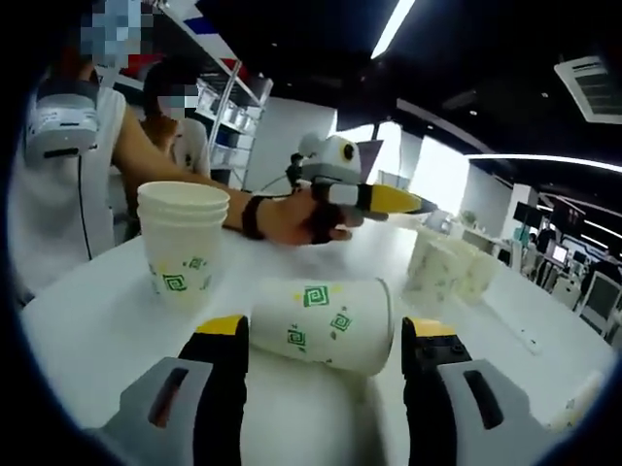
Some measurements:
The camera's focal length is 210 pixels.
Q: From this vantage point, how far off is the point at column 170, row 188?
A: Roughly 13.3 cm
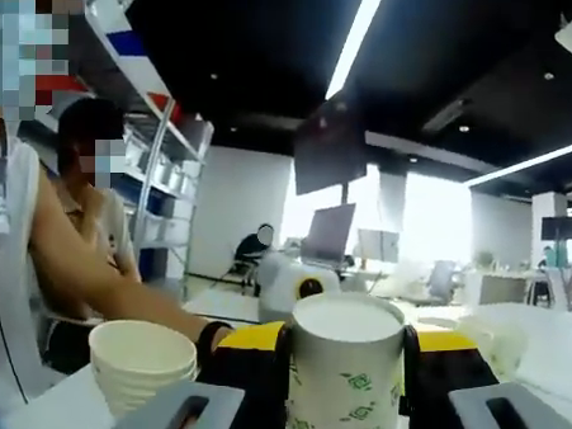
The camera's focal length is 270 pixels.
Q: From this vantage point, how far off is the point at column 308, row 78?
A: Roughly 290.4 cm
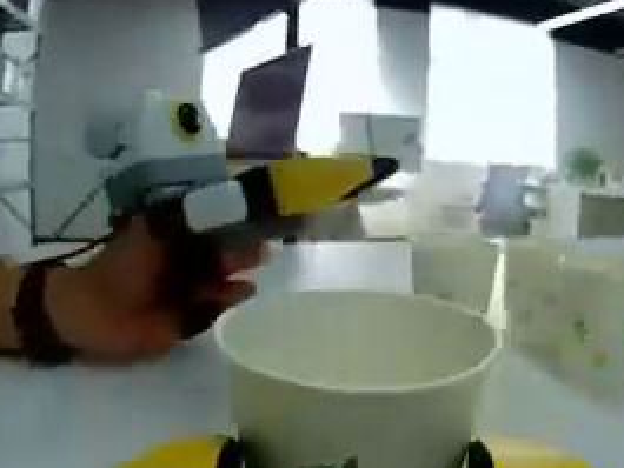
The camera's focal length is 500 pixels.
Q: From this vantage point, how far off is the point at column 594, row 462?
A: Roughly 20.5 cm
